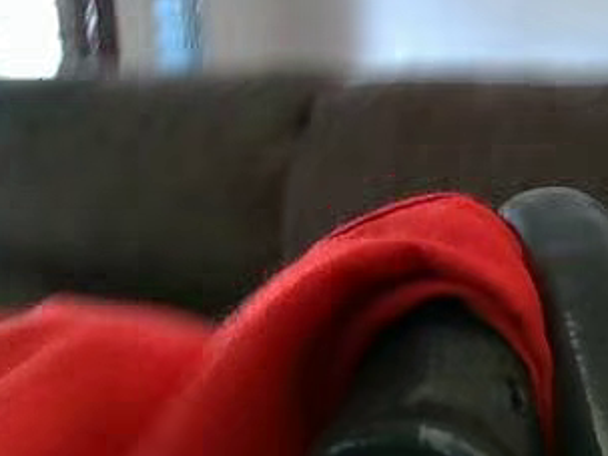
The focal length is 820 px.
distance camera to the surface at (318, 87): 77.5 centimeters.
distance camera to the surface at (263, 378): 6.4 centimeters.
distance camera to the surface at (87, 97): 86.0 centimeters.
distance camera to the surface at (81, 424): 8.0 centimeters.
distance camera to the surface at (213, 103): 80.1 centimeters.
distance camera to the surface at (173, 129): 80.7 centimeters.
